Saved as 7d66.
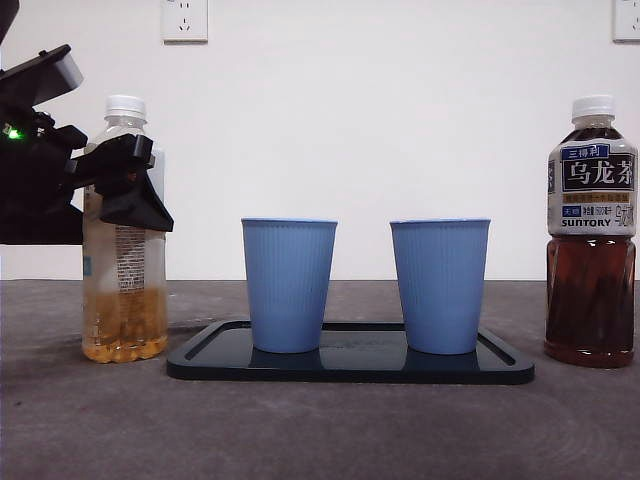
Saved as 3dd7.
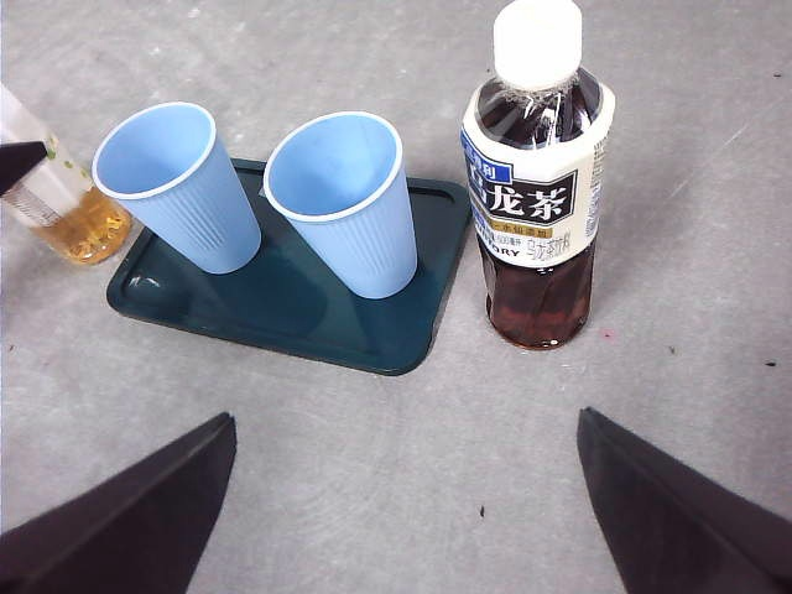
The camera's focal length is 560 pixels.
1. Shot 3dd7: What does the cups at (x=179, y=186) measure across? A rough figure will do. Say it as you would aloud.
Seven centimetres
